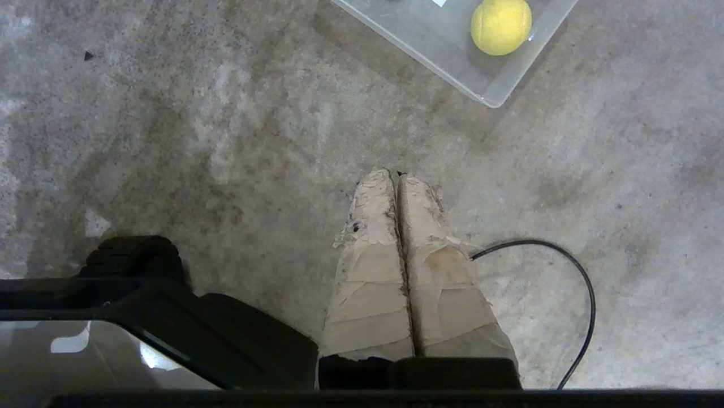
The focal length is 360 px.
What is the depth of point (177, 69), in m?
0.477
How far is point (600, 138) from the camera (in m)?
0.468
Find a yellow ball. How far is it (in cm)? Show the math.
Location: (501, 23)
Endpoints: (471, 27), (530, 27)
Size in pixels = 530 - 471 = 59 px
True size ≈ 6.4 cm
Distance from the camera = focal length × true size / size in pixels = 360 × 6.4 / 59 = 39.1 cm
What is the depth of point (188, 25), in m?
0.464
